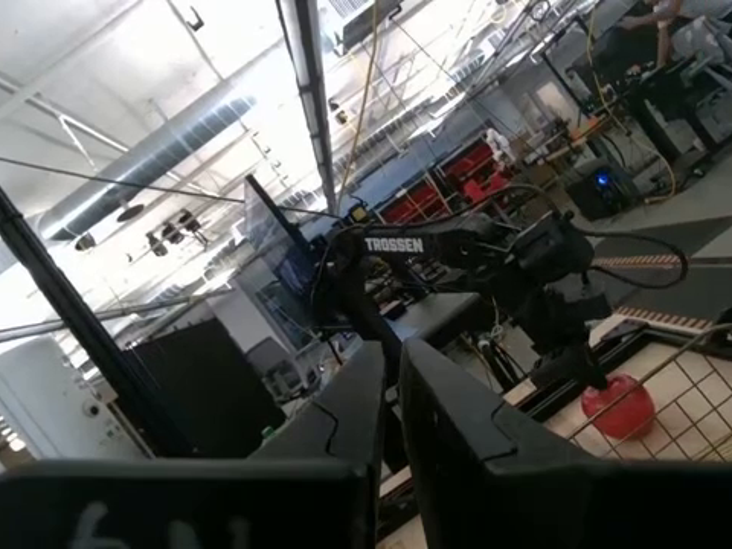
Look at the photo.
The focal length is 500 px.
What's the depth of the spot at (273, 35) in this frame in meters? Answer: 4.22
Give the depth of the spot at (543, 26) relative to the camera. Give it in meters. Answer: 5.34
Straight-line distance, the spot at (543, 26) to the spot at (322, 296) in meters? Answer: 5.63
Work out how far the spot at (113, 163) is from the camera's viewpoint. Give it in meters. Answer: 4.21
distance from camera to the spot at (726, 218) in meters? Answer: 3.58
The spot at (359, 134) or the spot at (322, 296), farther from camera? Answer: spot at (359, 134)
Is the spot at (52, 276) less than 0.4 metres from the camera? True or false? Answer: False.
